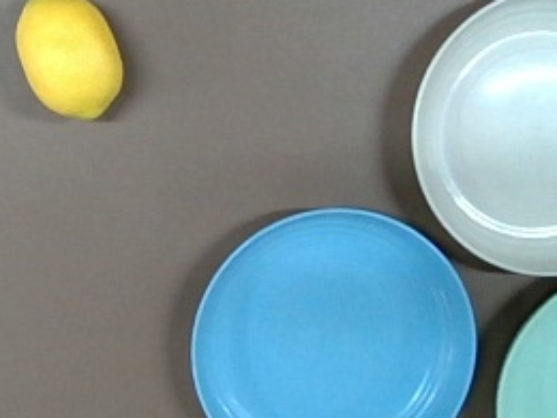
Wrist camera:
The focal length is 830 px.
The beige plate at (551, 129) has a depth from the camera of 62 centimeters.
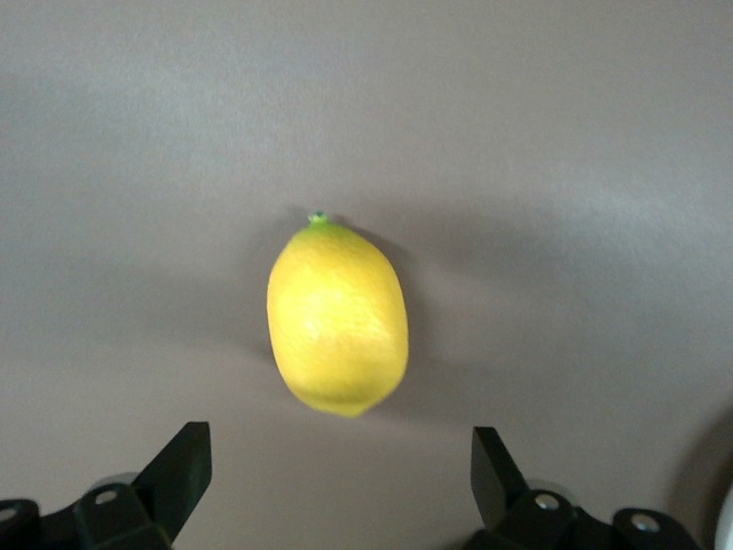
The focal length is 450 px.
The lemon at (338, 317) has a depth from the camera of 18 centimeters.
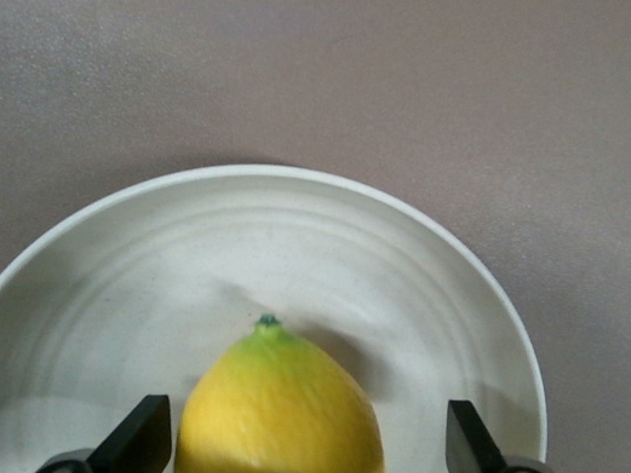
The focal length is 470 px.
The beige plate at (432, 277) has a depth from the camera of 16 centimeters.
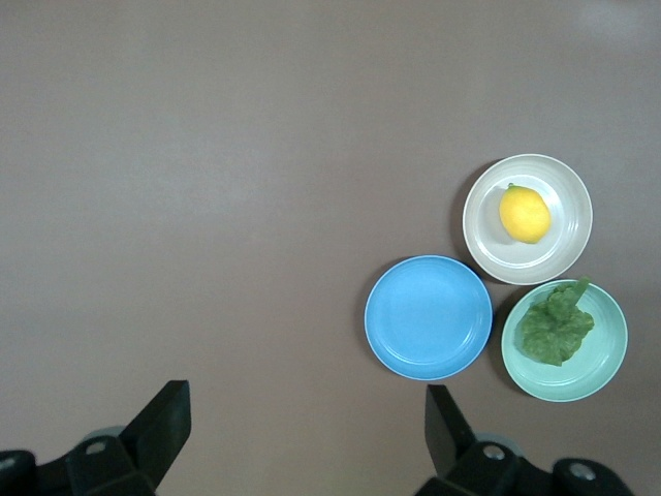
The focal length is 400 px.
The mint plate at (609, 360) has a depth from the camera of 64 centimeters.
